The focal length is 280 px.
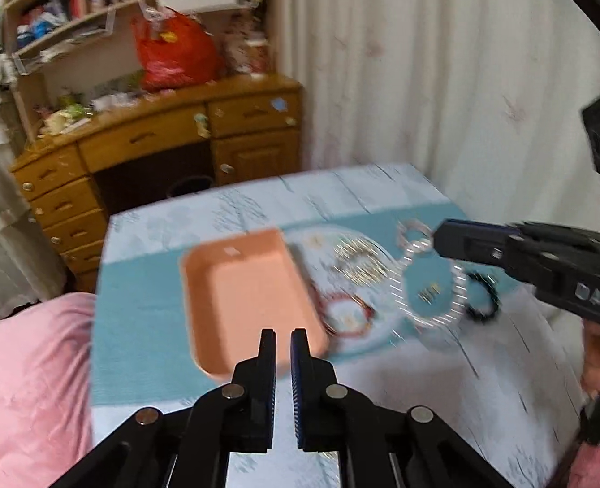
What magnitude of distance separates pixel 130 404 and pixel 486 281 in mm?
524

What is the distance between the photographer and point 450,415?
0.765 feet

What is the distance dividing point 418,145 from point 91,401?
785 mm

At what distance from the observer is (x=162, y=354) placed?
27.4 centimetres

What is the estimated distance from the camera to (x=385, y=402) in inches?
9.81

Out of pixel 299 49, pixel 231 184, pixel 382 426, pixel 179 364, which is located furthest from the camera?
pixel 231 184

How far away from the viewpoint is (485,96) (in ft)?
1.144

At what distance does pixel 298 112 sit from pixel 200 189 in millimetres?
596

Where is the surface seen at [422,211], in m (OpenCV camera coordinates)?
(0.233, -0.066, 0.486)

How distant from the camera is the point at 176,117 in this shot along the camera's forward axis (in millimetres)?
813

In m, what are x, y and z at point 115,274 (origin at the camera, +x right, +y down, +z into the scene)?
(-0.279, 0.041, 0.351)

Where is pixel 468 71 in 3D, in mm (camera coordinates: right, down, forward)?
(317, -325, 364)

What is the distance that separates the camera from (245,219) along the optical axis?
0.443m

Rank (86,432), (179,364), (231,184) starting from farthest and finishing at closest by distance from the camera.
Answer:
(231,184) → (86,432) → (179,364)

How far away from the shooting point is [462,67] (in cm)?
38.5

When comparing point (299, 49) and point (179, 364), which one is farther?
point (299, 49)

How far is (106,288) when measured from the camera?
13.06 inches

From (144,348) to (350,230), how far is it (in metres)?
0.341

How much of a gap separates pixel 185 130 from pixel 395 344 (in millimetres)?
919

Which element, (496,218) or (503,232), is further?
(496,218)

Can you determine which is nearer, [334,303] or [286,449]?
[286,449]

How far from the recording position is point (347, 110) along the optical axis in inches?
27.74

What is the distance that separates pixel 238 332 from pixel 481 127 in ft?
1.698
